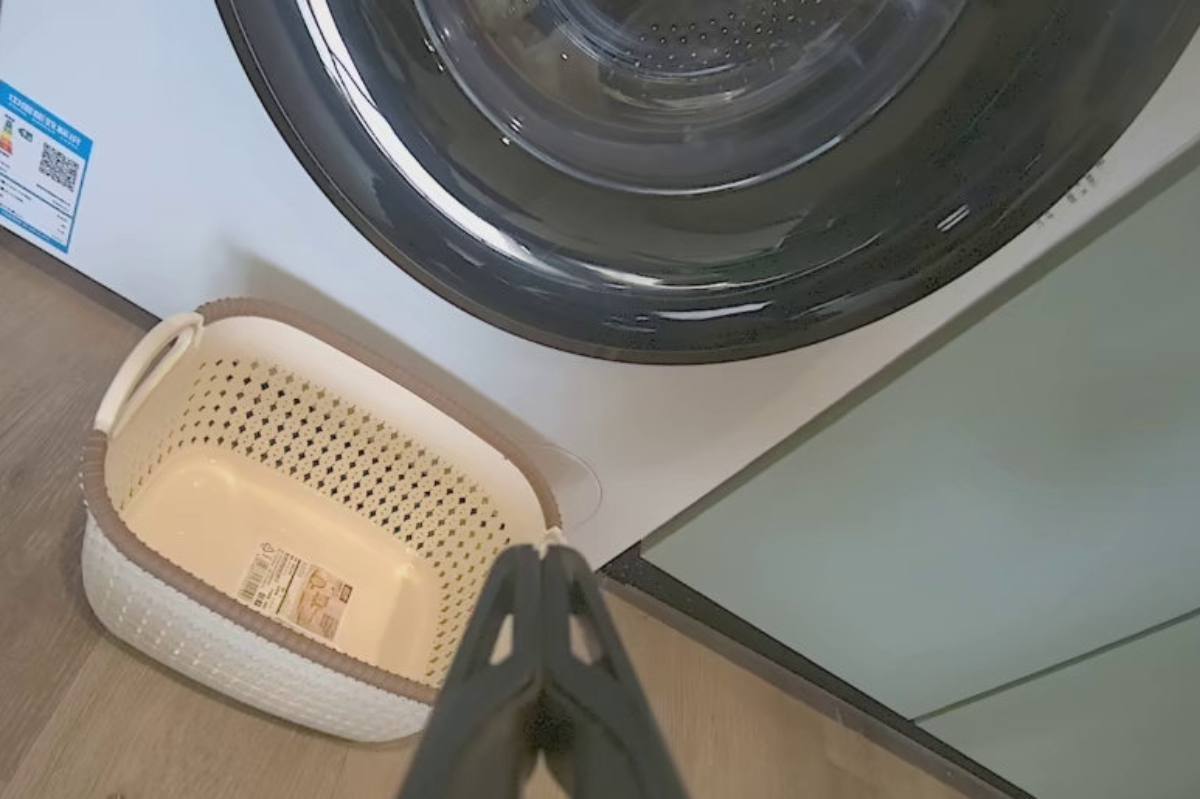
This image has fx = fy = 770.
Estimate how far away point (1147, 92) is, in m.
0.346
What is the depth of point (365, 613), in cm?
57.7
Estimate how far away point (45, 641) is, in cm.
44.4
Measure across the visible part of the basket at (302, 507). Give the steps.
True size ≈ 23.4 cm
Edges: (200, 682), (385, 367)
Apparent size = sqrt((385 - 200)^2 + (682 - 367)^2) = 365 px
